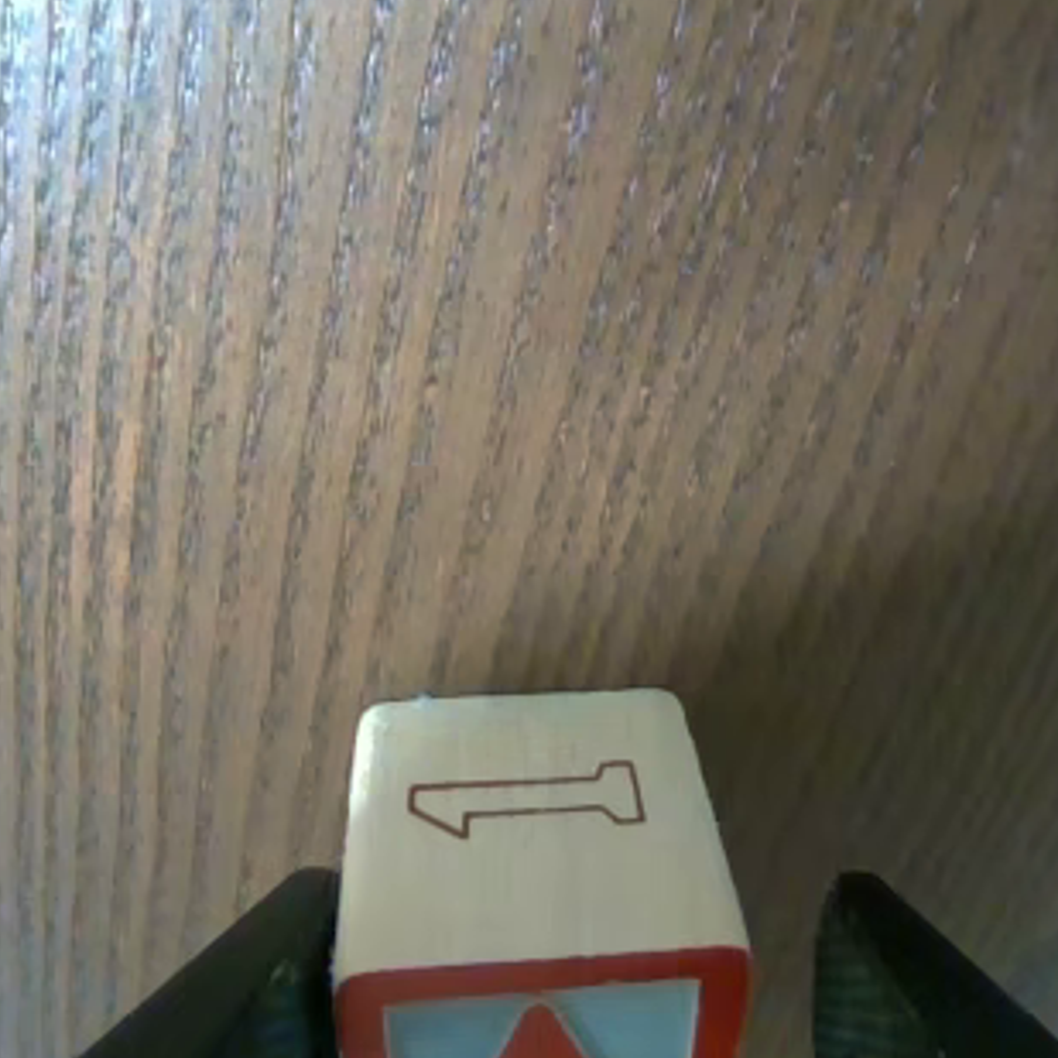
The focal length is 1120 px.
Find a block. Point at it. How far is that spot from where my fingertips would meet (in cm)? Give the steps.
Where the fingertips would meet: pixel (565, 930), depth ~ 9.5 cm
Block: pixel (542, 956), depth ~ 7.7 cm
Ahead = object depth - fingertip depth = 7.7 - 9.5 = -1.8 cm
Right of the fingertips ~ -0.1 cm
Down from the fingertips ~ -0.4 cm
Distance = sqrt(ahead**2 + right**2 + down**2) = sqrt((-1.8)**2 + (-0.1)**2 + (-0.4)**2) = 1.8 cm
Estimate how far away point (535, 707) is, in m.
0.10
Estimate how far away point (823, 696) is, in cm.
10.6
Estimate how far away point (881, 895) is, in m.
0.09
